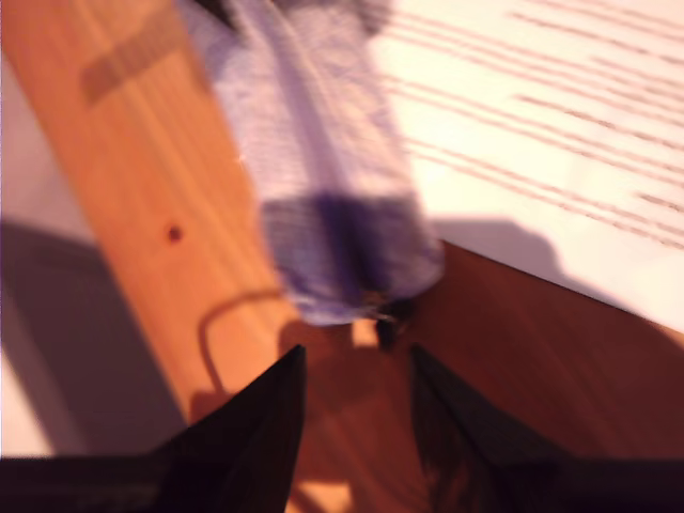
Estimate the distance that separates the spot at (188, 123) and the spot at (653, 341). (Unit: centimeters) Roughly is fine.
Best guess: 21 cm.
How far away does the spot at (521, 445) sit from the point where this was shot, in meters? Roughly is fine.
0.08 m.
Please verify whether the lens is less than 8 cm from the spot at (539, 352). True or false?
False.
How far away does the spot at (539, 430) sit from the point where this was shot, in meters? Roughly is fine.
Approximately 0.17 m.
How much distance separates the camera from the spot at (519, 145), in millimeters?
Maybe 187 mm.
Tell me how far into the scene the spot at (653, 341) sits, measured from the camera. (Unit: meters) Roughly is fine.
About 0.17 m.
